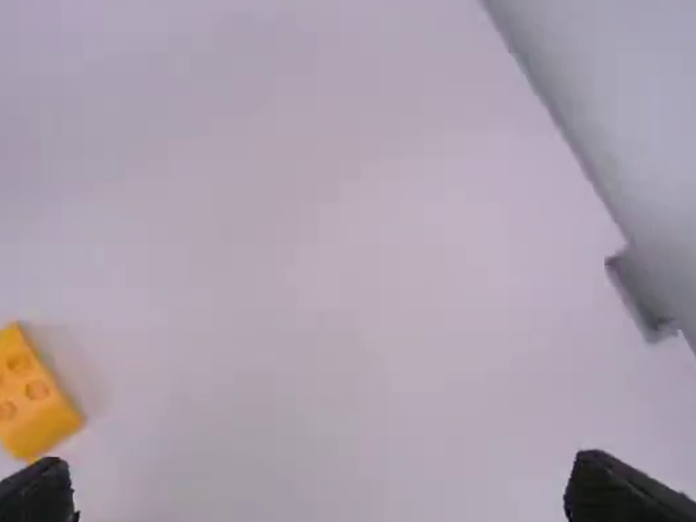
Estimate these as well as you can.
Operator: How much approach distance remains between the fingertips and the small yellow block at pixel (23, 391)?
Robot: 4.8 inches
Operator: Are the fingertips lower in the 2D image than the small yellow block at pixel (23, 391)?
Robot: yes
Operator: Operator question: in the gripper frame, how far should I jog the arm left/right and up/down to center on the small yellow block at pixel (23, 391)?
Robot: 5.4 inches left, then 2.8 inches down
